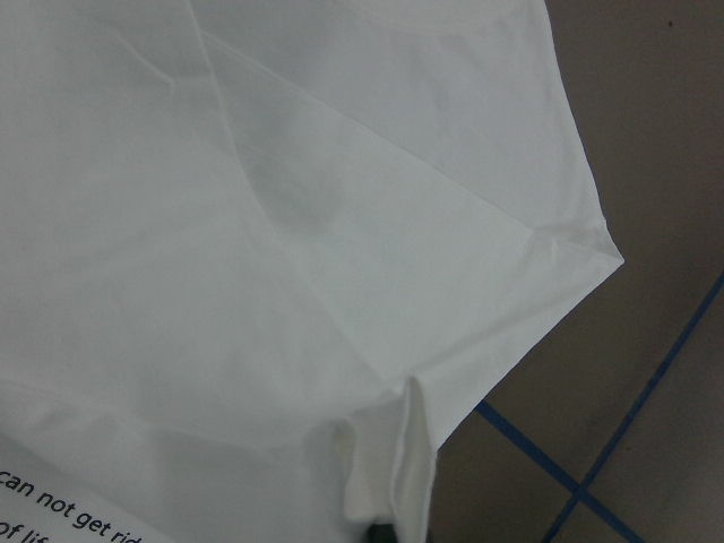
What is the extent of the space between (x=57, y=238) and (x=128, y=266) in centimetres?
3.4

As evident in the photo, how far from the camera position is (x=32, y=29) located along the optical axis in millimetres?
236

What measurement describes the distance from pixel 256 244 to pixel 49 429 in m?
0.139

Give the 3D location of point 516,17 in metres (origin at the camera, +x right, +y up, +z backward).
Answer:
(0.100, 0.168, -0.342)

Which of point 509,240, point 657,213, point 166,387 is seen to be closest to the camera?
point 166,387

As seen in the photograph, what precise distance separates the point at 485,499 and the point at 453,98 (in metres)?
0.292

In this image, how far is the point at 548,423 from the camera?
0.414 metres

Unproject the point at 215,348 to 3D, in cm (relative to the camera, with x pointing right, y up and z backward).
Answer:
(-8.2, -4.1, -29.3)

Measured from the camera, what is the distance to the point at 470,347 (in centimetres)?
35.4

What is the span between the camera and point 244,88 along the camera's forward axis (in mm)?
279

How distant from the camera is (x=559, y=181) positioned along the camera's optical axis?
1.237 feet

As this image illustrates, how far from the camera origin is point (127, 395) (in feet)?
0.915

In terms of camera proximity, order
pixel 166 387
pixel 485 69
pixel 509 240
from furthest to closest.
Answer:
1. pixel 509 240
2. pixel 485 69
3. pixel 166 387

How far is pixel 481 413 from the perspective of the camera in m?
0.385

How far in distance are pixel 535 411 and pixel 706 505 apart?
0.887 feet

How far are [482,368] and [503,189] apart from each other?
0.122 m

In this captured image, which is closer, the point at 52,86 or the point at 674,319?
the point at 52,86

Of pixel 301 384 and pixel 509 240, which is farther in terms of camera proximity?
pixel 509 240

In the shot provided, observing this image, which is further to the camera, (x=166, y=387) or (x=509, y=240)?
(x=509, y=240)

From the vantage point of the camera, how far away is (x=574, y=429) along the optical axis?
427 millimetres

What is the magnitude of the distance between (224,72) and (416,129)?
0.118 meters

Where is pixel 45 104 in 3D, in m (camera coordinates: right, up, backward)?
(-0.147, 0.079, -0.243)

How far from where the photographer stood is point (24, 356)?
256 millimetres
